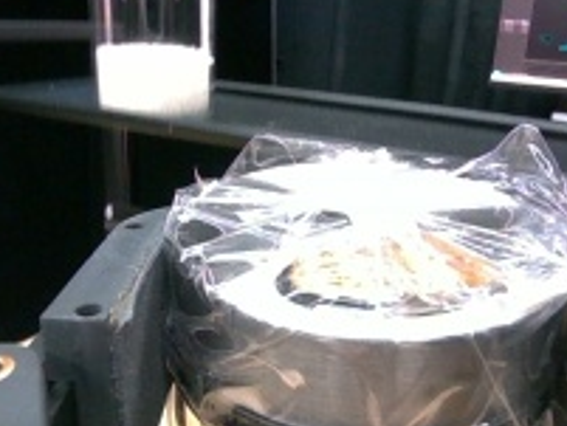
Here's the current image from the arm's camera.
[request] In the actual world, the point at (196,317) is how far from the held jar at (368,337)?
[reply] Roughly 2.4 cm.
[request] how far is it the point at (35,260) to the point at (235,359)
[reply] approx 153.2 cm
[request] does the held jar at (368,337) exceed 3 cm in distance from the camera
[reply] Yes
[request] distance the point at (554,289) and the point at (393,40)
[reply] I get 194.9 cm.
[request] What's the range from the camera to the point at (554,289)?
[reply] I'd say 7.6 cm.
